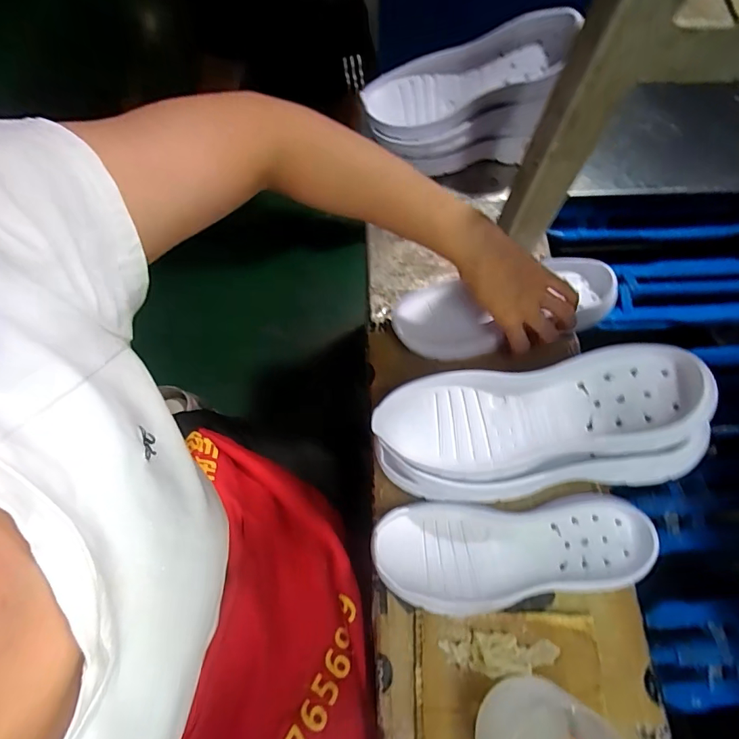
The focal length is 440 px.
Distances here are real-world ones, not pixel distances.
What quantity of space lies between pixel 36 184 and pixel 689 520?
2.101ft

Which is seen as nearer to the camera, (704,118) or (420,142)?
(420,142)

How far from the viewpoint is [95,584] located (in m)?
0.205

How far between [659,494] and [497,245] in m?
0.337

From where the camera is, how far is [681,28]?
275mm

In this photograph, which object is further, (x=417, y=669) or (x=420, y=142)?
(x=420, y=142)

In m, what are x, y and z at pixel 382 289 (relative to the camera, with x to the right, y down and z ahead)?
(0.015, -0.098, 0.548)

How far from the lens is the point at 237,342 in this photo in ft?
4.569

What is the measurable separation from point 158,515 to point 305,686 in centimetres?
30.9

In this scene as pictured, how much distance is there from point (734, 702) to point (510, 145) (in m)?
0.662

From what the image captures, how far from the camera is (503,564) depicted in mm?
424

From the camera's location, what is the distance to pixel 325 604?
466 mm

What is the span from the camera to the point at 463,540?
1.409ft

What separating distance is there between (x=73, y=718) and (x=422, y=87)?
66.8 centimetres

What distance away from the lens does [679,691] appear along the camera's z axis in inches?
17.11

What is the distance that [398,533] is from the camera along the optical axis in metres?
0.418

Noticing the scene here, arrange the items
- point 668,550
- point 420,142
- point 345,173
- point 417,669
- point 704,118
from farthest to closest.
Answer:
point 704,118 → point 420,142 → point 668,550 → point 417,669 → point 345,173

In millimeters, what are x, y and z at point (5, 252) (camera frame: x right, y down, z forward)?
(-155, -50, 189)

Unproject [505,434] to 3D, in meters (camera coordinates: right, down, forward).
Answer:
(0.121, 0.058, 0.397)

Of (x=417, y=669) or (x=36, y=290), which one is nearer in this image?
(x=36, y=290)

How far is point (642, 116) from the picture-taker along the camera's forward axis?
2.046 feet

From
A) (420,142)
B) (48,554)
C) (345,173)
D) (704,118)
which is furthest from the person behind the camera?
(704,118)

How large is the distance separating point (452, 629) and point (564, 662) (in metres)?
0.103
